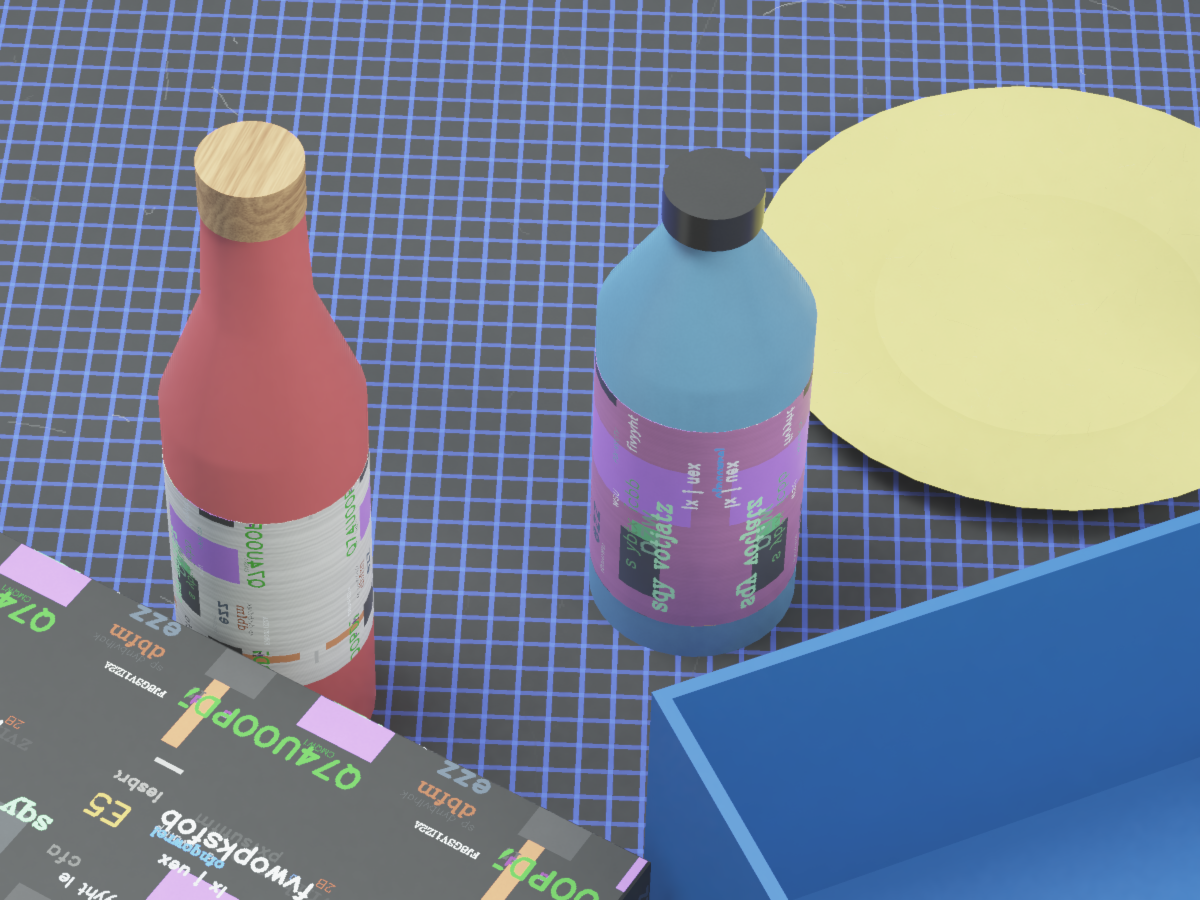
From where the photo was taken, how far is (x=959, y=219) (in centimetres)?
146.0

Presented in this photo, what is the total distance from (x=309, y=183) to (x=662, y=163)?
0.124m

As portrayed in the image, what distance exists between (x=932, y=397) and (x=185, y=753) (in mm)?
312

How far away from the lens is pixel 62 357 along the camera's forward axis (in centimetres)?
141.2

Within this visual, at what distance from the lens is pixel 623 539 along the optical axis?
1303 millimetres

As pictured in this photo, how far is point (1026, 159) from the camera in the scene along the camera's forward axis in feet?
4.834

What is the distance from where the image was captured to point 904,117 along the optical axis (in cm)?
147.8

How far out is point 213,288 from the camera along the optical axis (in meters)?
1.168

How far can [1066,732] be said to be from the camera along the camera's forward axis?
4.141 ft

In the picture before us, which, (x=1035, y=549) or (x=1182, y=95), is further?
(x=1182, y=95)

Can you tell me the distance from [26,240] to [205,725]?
0.281 metres

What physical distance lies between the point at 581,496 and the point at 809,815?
0.180m

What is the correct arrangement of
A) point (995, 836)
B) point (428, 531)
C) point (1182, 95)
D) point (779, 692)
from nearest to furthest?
point (779, 692) < point (995, 836) < point (428, 531) < point (1182, 95)

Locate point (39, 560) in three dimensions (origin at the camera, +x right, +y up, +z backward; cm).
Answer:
(-16.8, -3.3, -126.8)

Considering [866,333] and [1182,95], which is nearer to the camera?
[866,333]

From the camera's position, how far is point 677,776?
1.167 m

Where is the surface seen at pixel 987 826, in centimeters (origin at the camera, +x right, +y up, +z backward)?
(11.7, -11.4, -128.1)
